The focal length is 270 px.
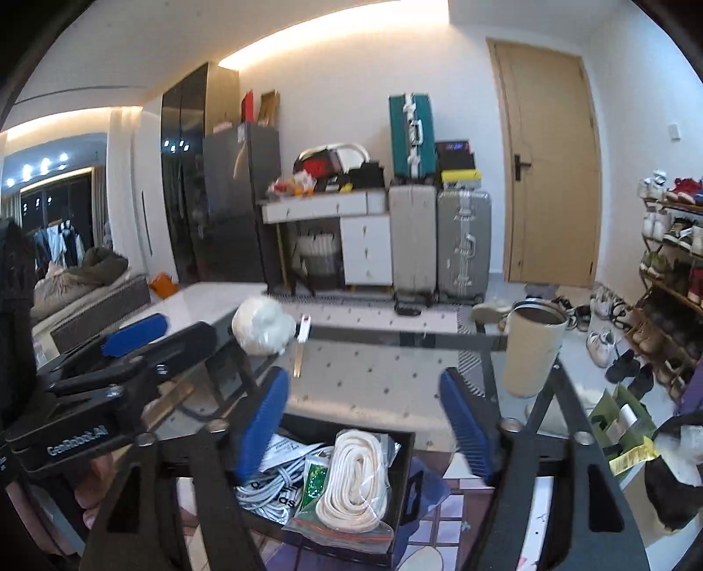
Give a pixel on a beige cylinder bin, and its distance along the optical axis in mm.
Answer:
[532,352], 288 mm

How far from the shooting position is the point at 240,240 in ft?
6.349

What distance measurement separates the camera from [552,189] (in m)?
1.574

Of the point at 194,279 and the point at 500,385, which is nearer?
the point at 500,385

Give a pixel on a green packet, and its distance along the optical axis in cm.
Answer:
(314,481), 18.9 cm

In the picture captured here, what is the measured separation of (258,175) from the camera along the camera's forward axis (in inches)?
70.67

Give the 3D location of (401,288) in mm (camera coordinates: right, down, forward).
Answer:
(246, -110, 1794)

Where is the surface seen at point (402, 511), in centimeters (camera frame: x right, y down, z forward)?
(2.7, 14.5, 14.7)

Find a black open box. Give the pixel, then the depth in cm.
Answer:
(402, 477), 17.6 cm

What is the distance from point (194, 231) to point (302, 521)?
2709 millimetres

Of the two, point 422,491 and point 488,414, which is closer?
point 488,414

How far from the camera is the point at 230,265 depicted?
2056mm

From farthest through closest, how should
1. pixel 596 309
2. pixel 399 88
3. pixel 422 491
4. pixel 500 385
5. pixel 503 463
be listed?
pixel 399 88 → pixel 596 309 → pixel 500 385 → pixel 422 491 → pixel 503 463

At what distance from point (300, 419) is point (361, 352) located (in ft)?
0.824

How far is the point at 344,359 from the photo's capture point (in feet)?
1.538

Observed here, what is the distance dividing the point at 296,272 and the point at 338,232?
55.8cm

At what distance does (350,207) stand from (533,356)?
1.571 m

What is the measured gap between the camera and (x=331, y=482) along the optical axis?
6.55 inches

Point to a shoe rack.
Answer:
[672,272]

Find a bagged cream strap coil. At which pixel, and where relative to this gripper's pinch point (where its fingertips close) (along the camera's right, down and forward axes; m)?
(358,479), offset (-0.005, 0.089, 0.035)

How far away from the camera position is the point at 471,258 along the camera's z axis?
5.074 feet

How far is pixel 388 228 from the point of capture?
5.447 feet

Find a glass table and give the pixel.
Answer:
[374, 378]
